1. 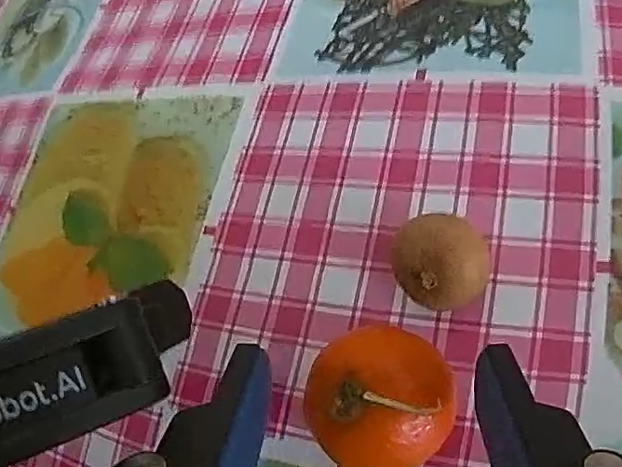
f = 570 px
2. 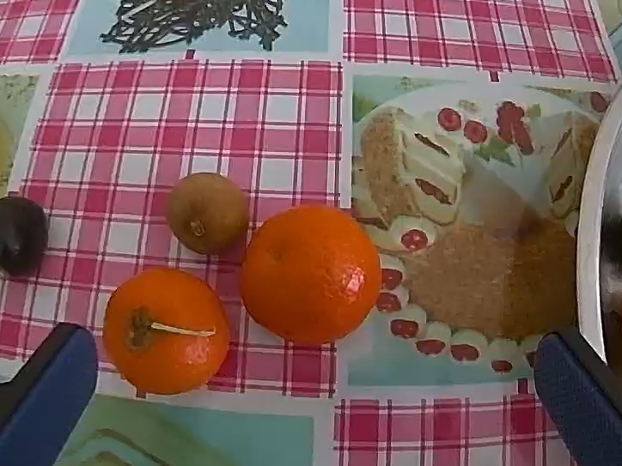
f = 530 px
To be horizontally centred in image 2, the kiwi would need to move right.
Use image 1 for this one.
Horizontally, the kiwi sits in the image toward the right.
